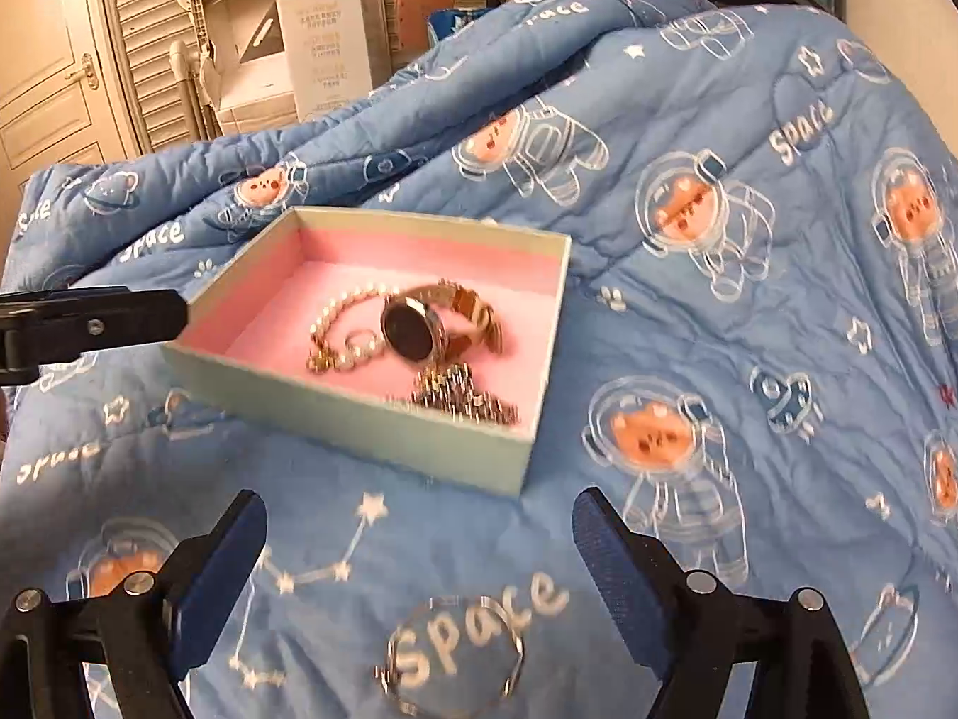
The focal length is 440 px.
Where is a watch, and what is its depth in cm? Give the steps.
Pixel: (412, 326)
Endpoints: (383, 336), (493, 311)
Apparent size = sqrt((493 - 383)^2 + (336 - 311)^2) = 113 px
Actual size ≈ 6.5 cm
Distance from the camera = focal length * actual size / apparent size = 440 * 6.5 / 113 = 25.3 cm
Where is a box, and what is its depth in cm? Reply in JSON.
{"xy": [330, 405], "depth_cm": 18.2}
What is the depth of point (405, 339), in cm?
23.8
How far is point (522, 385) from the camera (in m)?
0.229
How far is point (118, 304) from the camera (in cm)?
12.1
